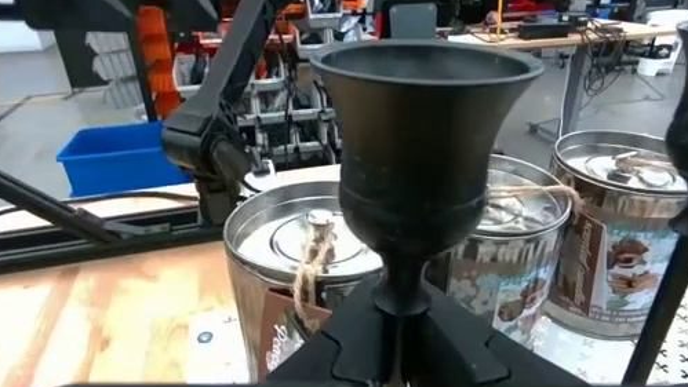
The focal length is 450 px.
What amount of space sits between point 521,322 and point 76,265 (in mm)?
538

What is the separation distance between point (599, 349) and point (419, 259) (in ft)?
0.684

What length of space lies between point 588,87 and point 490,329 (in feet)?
10.719

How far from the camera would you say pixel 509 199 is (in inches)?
7.90

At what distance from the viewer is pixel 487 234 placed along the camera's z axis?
178 millimetres

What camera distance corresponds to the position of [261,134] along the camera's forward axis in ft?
7.207

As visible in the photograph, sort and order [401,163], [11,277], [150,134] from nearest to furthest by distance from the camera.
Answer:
[401,163] < [11,277] < [150,134]

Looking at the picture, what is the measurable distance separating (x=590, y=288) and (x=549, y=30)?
99.11 inches

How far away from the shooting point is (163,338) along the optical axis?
0.434m

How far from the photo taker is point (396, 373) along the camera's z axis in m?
0.085

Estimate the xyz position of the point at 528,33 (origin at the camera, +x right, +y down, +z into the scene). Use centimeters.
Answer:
(96.4, -83.1, 236.2)

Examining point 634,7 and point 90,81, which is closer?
point 90,81

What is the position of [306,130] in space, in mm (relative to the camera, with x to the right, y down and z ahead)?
(-191, -323, 2328)

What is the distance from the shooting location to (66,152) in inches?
80.08

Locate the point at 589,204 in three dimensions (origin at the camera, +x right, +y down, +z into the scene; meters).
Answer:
(0.118, 0.005, 0.214)

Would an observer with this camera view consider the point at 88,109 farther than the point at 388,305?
Yes

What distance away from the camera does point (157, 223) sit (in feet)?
1.965

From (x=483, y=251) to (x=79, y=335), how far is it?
1.408 feet

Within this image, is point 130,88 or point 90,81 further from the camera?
point 90,81

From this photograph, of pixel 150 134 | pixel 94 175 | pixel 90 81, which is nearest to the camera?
pixel 94 175

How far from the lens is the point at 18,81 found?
14.283ft

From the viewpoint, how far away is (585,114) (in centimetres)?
346.5

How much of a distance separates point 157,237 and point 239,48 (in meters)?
0.256
